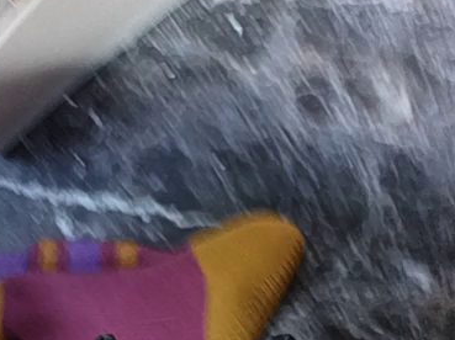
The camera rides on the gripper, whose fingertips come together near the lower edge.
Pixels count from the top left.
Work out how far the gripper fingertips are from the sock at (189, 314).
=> 5.6 cm
